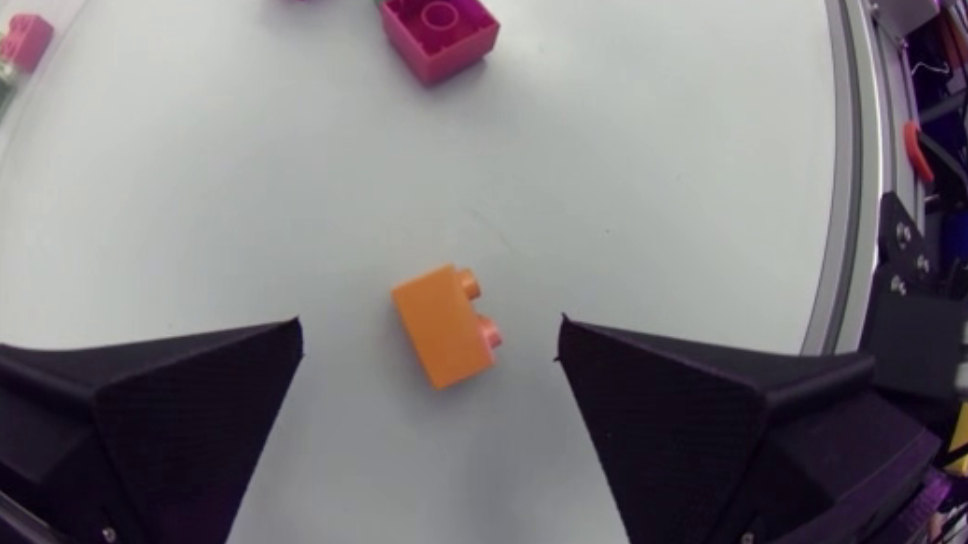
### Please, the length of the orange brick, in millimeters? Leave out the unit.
32

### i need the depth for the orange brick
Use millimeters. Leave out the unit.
115

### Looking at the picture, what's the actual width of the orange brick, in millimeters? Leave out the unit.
20

